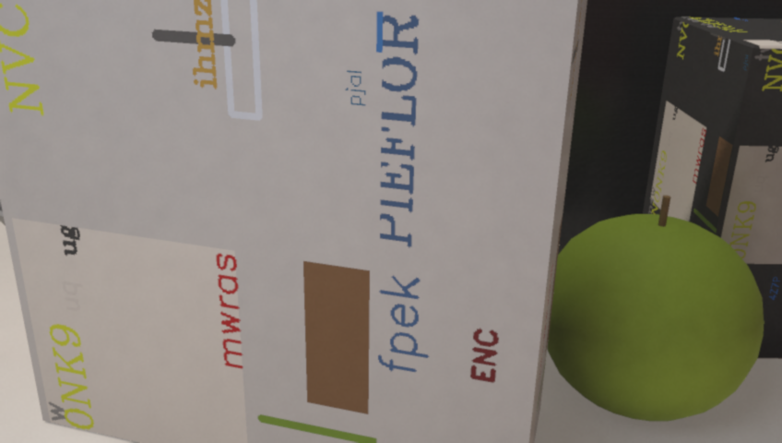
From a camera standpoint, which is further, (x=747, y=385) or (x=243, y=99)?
(x=747, y=385)

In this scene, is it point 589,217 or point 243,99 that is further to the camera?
point 589,217

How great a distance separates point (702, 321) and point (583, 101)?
0.143m

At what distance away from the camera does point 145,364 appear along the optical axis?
22.9 cm

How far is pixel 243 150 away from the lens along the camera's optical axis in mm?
192

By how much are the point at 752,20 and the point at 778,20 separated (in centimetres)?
1.2

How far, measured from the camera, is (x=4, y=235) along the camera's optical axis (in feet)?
1.288

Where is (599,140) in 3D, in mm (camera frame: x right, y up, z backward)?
(97, 37, -346)

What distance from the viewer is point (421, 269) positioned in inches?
7.47

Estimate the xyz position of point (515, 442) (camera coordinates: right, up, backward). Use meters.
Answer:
(0.033, -0.059, -0.201)

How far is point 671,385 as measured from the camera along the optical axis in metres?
0.228

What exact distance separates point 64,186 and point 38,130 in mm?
17

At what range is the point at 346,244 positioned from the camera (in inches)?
7.61

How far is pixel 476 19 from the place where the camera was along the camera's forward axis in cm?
16.3

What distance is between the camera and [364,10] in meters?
0.170

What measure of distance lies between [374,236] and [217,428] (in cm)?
8.7

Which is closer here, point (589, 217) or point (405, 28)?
point (405, 28)

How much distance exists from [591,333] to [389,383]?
7.0 centimetres

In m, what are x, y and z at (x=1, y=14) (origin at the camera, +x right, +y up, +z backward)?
(-0.103, 0.055, -0.197)

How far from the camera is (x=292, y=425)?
0.221 m

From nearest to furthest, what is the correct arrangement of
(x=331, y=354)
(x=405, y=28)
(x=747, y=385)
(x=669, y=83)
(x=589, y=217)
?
(x=405, y=28) → (x=331, y=354) → (x=747, y=385) → (x=669, y=83) → (x=589, y=217)

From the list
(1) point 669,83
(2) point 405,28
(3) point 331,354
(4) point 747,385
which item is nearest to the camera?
(2) point 405,28

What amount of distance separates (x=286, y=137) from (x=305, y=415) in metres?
0.084
